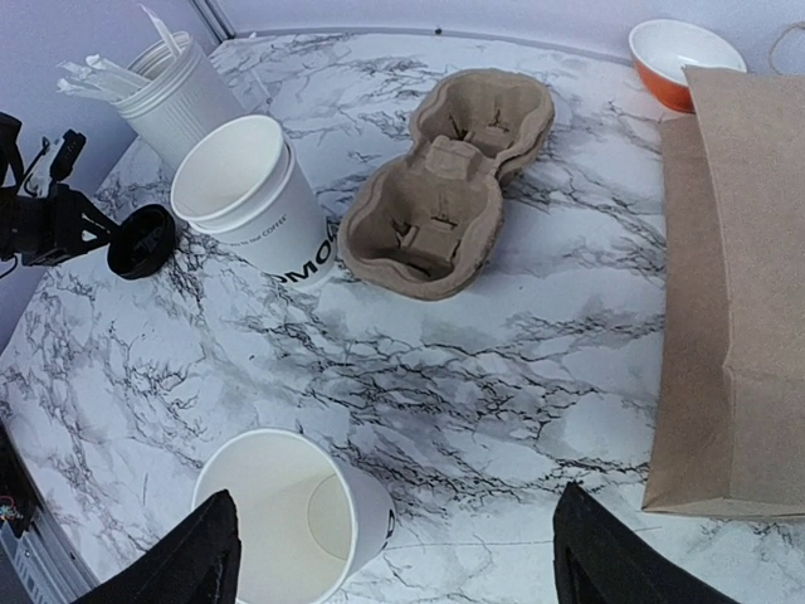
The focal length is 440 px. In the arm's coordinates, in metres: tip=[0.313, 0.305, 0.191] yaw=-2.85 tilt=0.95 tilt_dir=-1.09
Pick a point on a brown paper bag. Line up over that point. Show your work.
Brown paper bag: pixel (727, 458)
Going straight down, the gripper lands at: (471, 507)
Error right in the image: about 0.115 m
Error up in the image: about 0.003 m
Image right, in the arm's axes = (cos(yaw), sin(yaw)) = (cos(-2.85), sin(-2.85)) = (-0.958, -0.287)
Image up, in the arm's axes = (-sin(yaw), cos(yaw)) = (0.287, -0.958)
Move = error right * image right + error up * image up = 0.115 * (-0.958, -0.287) + 0.003 * (0.287, -0.958) = (-0.109, -0.036) m
New position = tip + move = (0.313, 0.305) + (-0.109, -0.036) = (0.204, 0.269) m
Length of the move = sqrt((-0.109)^2 + (-0.036)^2) = 0.115 m
Already lined up (within 0.02 m)? 0.115 >= 0.02, so no
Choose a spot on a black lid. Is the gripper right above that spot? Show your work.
Black lid: pixel (144, 244)
Going straight down, the gripper lands at: (471, 507)
Error right in the image: about -0.330 m
Error up in the image: about 0.257 m
Image right, in the arm's axes = (cos(yaw), sin(yaw)) = (cos(-2.85), sin(-2.85)) = (-0.958, -0.287)
Image up, in the arm's axes = (-sin(yaw), cos(yaw)) = (0.287, -0.958)
Move = error right * image right + error up * image up = -0.330 * (-0.958, -0.287) + 0.257 * (0.287, -0.958) = (0.390, -0.151) m
New position = tip + move = (0.313, 0.305) + (0.390, -0.151) = (0.703, 0.154) m
Length of the move = sqrt(0.390^2 + (-0.151)^2) = 0.418 m
Lined up (within 0.02 m)? 0.418 >= 0.02, so no
